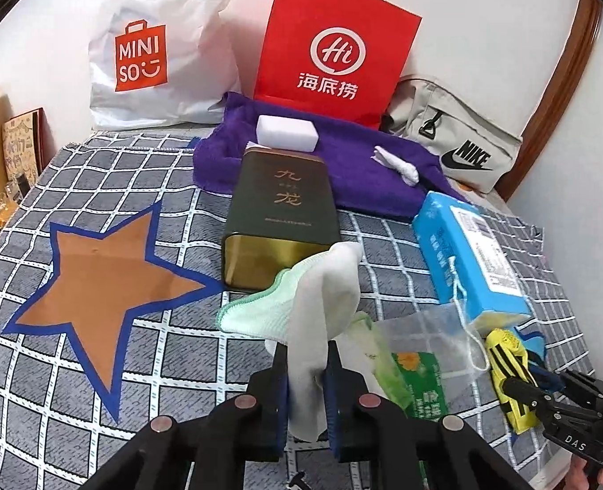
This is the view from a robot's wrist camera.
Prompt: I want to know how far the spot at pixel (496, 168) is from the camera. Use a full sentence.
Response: Looking through the camera, the spot at pixel (496, 168) is about 18.7 inches away.

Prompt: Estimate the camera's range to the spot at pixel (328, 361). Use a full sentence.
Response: The camera sees the spot at pixel (328, 361) at a depth of 3.8 inches.

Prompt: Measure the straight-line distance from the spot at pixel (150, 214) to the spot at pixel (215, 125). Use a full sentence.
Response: The vector from the spot at pixel (150, 214) to the spot at pixel (215, 125) has a length of 8.9 inches.

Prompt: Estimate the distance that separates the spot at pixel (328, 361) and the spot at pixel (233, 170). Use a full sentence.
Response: The actual distance between the spot at pixel (328, 361) and the spot at pixel (233, 170) is close to 8.5 inches.

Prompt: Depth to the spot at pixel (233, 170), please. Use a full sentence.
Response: The spot at pixel (233, 170) appears at a camera distance of 10.2 inches.

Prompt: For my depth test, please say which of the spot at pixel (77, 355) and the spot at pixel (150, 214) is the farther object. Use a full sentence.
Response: Comparing the spot at pixel (150, 214) and the spot at pixel (77, 355), the more distant object is the spot at pixel (150, 214).

